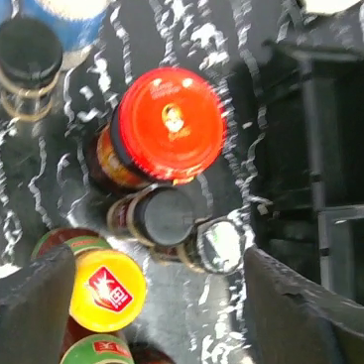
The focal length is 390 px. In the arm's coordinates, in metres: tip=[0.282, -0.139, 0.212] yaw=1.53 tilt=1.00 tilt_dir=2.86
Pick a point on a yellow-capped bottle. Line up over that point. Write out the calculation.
Yellow-capped bottle: pixel (106, 291)
Where the gripper would land: (81, 247)
Gap right in the image: about -0.018 m, ignoring height (the point only appears right of the landing spot because of the viewpoint)
Gap up in the image: about -0.014 m
Image right, in the arm's axes = (cos(yaw), sin(yaw)) = (cos(1.53), sin(1.53)) = (0.041, 0.999)
Image up, in the arm's axes = (-sin(yaw), cos(yaw)) = (-0.999, 0.041)
Move = gap right * image right + gap up * image up = -0.018 * (0.041, 0.999) + (-0.014) * (-0.999, 0.041) = (0.013, -0.019) m
Target = tip + move = (0.282, -0.139) + (0.013, -0.019) = (0.295, -0.158) m
Distance to move = sqrt(0.013^2 + (-0.019)^2) = 0.023 m
Lined up before the move (within 0.02 m)? 0.023 >= 0.02, so no
